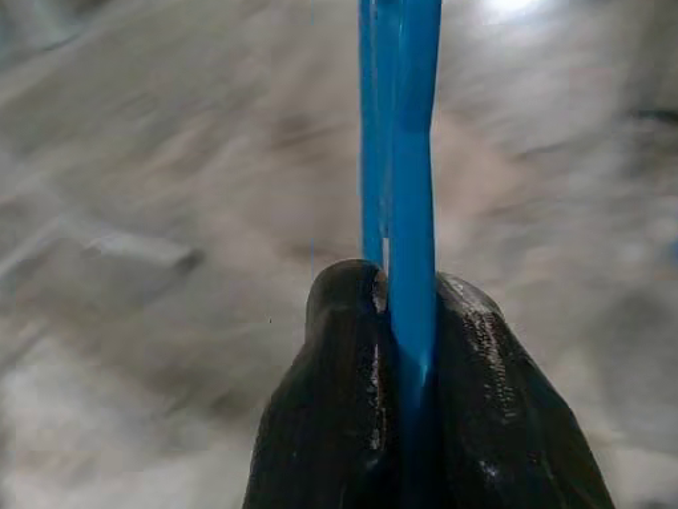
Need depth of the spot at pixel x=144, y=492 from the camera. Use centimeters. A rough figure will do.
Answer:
80 cm.
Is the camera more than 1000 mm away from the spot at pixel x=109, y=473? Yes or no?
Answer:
No.
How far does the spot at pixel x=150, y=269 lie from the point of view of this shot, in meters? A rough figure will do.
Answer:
1.00 m.
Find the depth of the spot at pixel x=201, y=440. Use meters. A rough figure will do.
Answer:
0.82 m.
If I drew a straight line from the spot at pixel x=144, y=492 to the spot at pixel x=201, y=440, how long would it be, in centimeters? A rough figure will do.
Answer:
10 cm.
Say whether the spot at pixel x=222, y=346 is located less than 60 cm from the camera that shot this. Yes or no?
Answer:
No.
